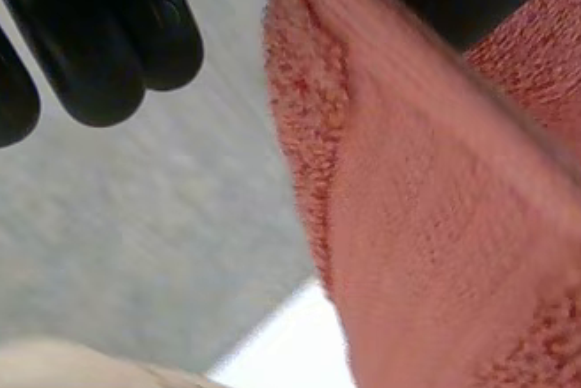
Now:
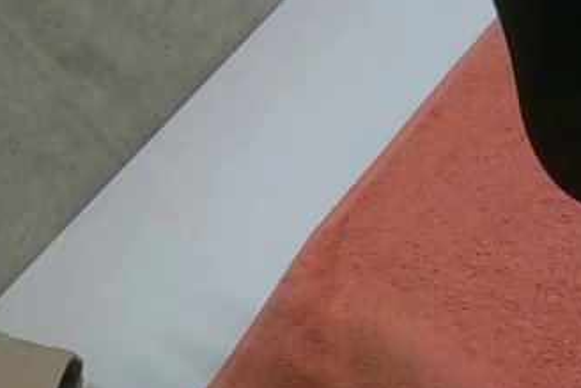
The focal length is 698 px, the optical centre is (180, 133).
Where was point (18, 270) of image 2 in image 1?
[238, 335]
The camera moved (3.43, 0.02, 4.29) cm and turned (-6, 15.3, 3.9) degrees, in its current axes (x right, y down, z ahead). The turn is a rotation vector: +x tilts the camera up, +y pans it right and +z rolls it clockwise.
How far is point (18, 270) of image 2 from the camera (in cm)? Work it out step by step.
Same point in image 1: (238, 335)
Lens distortion: small
Without the rotation = (238, 335) rotated by (6, -15.3, -3.9) degrees = (62, 261)
Disparity in x = 62 - 18 = 44 px
Pixels from centre = 62 - 180 = -118 px
Depth = (focal length * move right - pixels from centre * move ahead) / disparity = (698 * 3.43 - (-118) * 4.29) / 44 = (2394.14 - (-506.22)) / 44 = 2900.36 / 44 = 65.9 cm
